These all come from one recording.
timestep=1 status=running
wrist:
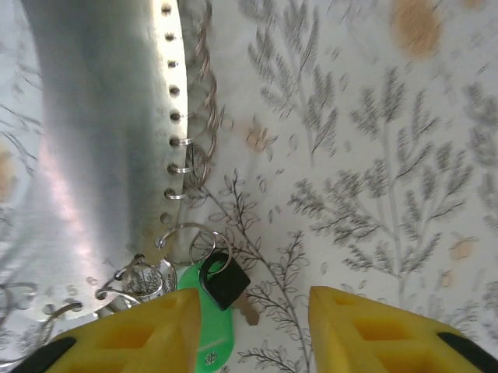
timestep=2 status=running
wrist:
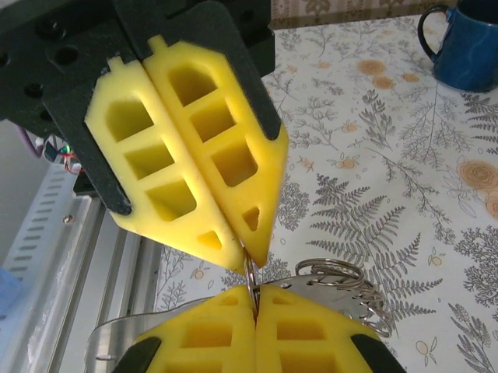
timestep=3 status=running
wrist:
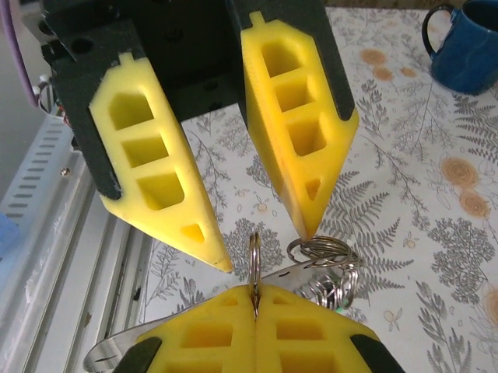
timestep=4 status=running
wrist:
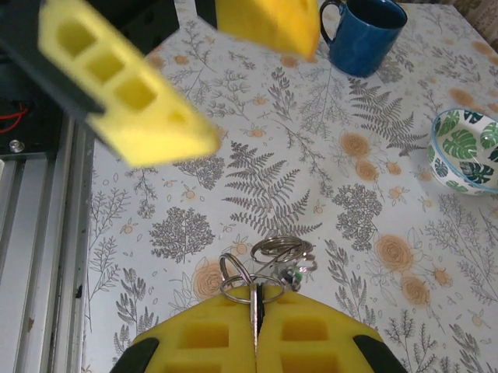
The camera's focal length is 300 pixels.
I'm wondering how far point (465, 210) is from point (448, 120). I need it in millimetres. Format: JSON {"answer_mm": 115}
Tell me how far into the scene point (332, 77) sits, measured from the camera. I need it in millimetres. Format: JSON {"answer_mm": 467}
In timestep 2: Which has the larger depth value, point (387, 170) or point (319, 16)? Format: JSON {"answer": "point (319, 16)"}
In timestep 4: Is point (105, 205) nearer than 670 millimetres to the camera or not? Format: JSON {"answer": true}
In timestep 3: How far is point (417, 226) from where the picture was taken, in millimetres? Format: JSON {"answer_mm": 294}
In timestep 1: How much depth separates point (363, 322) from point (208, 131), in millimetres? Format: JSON {"answer_mm": 55}
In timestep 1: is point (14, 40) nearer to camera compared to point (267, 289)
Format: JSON {"answer": true}
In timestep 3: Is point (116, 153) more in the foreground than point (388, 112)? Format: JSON {"answer": true}
